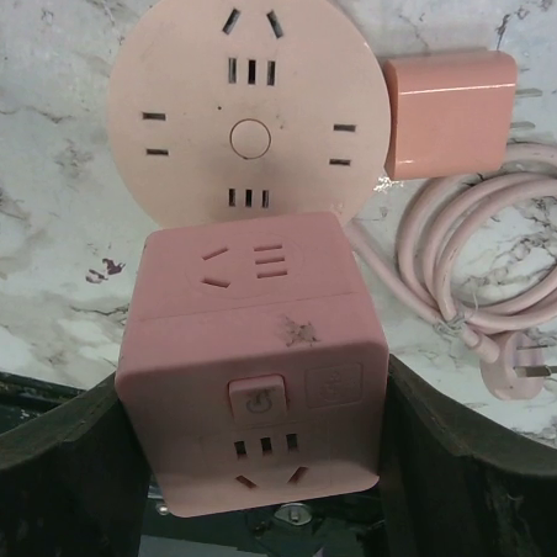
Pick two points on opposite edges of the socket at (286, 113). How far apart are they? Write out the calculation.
Physical size ≈ 9.7 cm
Edge pixels: (107, 113), (388, 113)
Apparent size = 388 - 107 = 281 px
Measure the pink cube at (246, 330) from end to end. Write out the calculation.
Physical size ≈ 7.8 cm
Edge pixels: (232, 222), (270, 503)
Apparent size = √((270 - 232)² + (503 - 222)²) = 284 px
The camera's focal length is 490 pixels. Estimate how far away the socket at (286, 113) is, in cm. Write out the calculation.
Distance = focal length · physical size / apparent size = 490 · 9.7 / 281 = 16.9 cm
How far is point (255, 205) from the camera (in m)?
0.187
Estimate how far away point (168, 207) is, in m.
0.186
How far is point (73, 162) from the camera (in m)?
0.203
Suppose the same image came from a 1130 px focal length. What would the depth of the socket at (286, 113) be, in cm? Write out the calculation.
Distance = focal length · physical size / apparent size = 1130 · 9.7 / 281 = 39.0 cm
